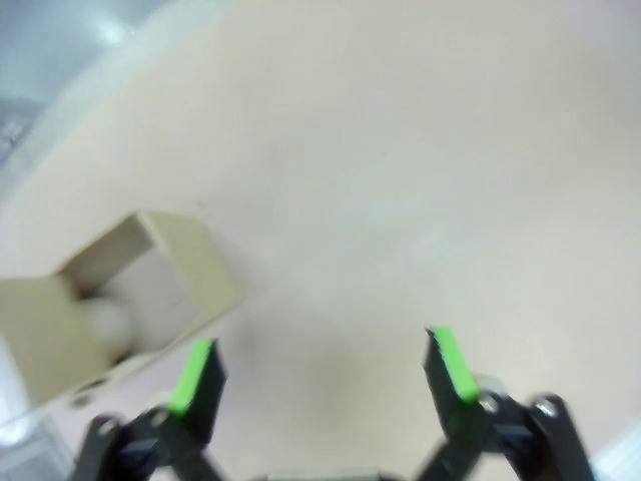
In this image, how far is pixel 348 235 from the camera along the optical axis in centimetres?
29.3

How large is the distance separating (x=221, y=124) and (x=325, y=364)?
227 mm

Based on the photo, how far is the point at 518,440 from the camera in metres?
0.081

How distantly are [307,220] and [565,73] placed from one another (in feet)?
0.974

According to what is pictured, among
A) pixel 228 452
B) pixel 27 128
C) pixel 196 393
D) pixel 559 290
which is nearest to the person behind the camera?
pixel 196 393

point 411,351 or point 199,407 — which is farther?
point 411,351

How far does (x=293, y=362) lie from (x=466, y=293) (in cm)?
15.5

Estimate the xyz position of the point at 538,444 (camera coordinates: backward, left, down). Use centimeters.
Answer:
(-7.6, -5.9, 5.4)

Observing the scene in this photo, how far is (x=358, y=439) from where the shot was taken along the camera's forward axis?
0.941ft

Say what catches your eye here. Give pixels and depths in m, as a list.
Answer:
- carrier (120, 301): 0.313 m

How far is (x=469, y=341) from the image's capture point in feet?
0.919

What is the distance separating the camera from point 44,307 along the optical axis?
0.186 meters

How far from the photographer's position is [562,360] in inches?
10.62

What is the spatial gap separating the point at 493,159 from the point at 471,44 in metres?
0.116

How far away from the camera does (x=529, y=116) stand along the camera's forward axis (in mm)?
278

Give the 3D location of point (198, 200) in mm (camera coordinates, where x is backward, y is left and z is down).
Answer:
(-306, 107, -40)

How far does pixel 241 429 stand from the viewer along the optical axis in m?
0.297

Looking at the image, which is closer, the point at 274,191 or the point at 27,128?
the point at 274,191
